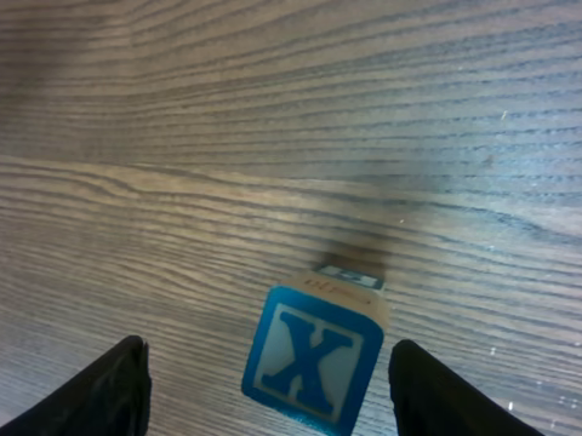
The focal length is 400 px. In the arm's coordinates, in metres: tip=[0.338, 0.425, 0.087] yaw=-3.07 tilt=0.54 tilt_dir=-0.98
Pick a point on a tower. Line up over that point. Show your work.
Tower: at (312, 361)
Where the gripper would land: (277, 360)
Error right in the picture ~ 0.009 m
Error up in the picture ~ 0.001 m
Picture right, in the arm's axes = (cos(yaw), sin(yaw)) = (cos(-3.07), sin(-3.07)) = (-0.997, -0.072)
Picture up, in the arm's axes = (-sin(yaw), cos(yaw)) = (0.072, -0.997)
Move = error right * picture right + error up * picture up = 0.009 * (-0.997, -0.072) + 0.001 * (0.072, -0.997) = (-0.009, -0.002) m
Goal = tip + move = (0.338, 0.425) + (-0.009, -0.002) = (0.329, 0.423) m
Length of the move = sqrt((-0.009)**2 + (-0.002)**2) = 0.009 m
Already lined up (within 0.02 m)? 0.009 < 0.02, so yes
